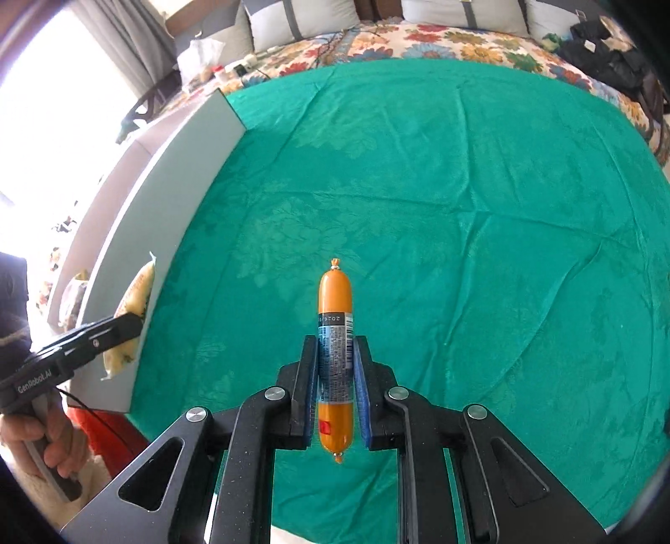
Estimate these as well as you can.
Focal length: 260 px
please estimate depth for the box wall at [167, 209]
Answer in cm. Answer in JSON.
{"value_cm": 27.8}
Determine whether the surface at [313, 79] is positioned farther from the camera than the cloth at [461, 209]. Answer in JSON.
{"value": true}
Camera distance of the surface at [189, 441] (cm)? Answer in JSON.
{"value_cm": 4.9}
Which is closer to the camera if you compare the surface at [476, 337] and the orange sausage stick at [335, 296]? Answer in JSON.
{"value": "orange sausage stick at [335, 296]"}
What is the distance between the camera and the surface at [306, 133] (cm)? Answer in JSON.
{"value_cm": 29.5}
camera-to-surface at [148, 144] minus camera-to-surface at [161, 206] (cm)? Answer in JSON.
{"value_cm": 15.3}
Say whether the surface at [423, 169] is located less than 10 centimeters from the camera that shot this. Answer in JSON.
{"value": false}
